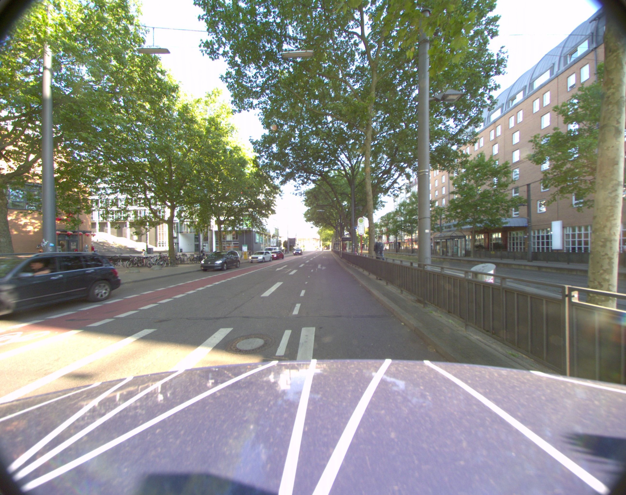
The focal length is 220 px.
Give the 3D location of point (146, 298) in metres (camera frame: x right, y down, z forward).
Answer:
(-6.14, 1.78, 8.05)

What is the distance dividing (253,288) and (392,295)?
19.0ft

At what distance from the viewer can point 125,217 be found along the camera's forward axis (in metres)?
19.2

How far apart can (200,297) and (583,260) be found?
2234 cm

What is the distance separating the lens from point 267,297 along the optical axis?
760 cm

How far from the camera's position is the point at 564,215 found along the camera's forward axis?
26625 mm

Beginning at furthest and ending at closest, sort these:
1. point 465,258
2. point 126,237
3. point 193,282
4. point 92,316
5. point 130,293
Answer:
point 126,237 → point 465,258 → point 193,282 → point 130,293 → point 92,316

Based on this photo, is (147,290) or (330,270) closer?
(147,290)

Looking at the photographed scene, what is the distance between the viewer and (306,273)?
14.4 m

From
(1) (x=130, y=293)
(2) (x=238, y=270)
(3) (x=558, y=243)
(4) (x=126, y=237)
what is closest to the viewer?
(1) (x=130, y=293)

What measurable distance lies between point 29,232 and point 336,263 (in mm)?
37925

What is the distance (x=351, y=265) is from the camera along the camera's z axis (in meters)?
17.8

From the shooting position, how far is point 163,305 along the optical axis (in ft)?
23.0

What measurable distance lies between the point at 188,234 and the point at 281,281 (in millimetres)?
69988

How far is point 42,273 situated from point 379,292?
32.0ft

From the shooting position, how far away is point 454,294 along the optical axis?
3.70m

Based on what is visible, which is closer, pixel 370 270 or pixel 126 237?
pixel 370 270

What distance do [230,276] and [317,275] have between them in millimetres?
5556

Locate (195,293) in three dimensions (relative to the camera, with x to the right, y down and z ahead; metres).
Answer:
(-4.78, 1.74, 8.86)

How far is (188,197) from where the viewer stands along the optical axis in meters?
19.0

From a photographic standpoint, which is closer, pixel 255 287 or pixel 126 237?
pixel 255 287

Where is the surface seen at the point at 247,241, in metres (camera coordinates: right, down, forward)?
(-18.04, -2.41, 59.32)

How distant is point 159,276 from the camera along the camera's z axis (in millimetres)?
14021
